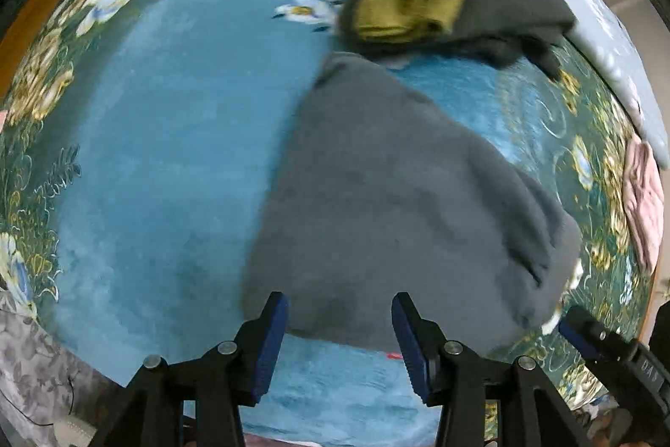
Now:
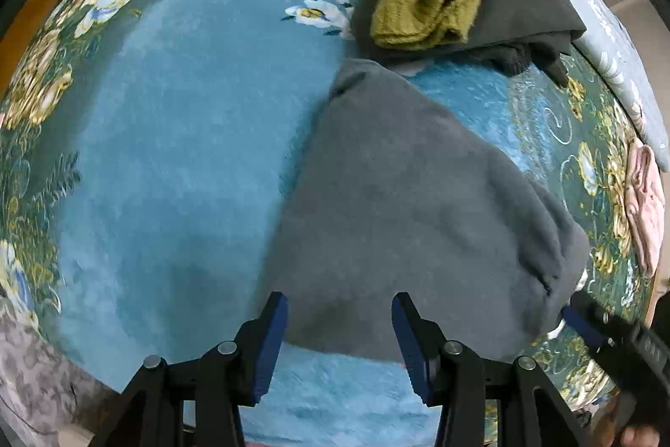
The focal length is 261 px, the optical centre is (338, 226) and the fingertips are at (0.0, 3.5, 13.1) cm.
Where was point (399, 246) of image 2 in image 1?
[384, 234]
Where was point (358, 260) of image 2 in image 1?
[344, 248]
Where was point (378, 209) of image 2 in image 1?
[361, 198]
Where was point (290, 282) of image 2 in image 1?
[275, 269]
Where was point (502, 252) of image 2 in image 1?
[488, 241]
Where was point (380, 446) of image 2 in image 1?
[368, 439]
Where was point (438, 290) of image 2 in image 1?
[426, 278]
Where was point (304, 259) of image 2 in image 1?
[289, 246]
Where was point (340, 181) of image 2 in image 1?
[322, 170]
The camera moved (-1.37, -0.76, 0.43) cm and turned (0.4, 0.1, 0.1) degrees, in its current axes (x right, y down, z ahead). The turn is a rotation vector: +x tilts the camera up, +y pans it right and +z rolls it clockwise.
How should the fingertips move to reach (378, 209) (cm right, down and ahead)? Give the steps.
Match in image 1: (361, 198)
Lens distortion: small
Without the rotation = (361, 198) rotated by (-0.4, -0.1, -0.1) degrees = (360, 200)
Parallax in x = 360 - 378 = -18 px
Pixels from centre = 360 - 338 = 22 px
Depth = (focal length * move right - pixels from centre * move ahead) / parallax = (261 * (-1.37) - 22 * 0.43) / (-18) = (-357.57 - 9.46) / (-18) = -367.03 / (-18) = 20.4 cm
Right of the camera = (x - centre x) * depth / focal length = (378 - 338) * 20.4 / 261 = 3.1 cm
Down from the camera = (y - centre y) * depth / focal length = (209 - 226) * 20.4 / 261 = -1.3 cm
Offset = (right, down, depth) - fingertips = (3.1, -1.3, 20.4) - (0.0, 3.5, 13.1) = (3.1, -4.8, 7.3) cm
Is that point where the fingertips would close? no
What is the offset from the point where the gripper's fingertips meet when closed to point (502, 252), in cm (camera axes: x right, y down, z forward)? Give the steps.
Match in image 1: (488, 241)
Lens distortion: too large to triangulate
Depth by eye ~ 21.1 cm
Right of the camera ~ 15.5 cm
Down from the camera ~ 2.5 cm
Offset = (right, down, depth) - fingertips = (15.5, 2.5, 21.1) - (0.0, 3.5, 13.1) = (15.5, -1.0, 8.0) cm
Is that point where the fingertips would close? no
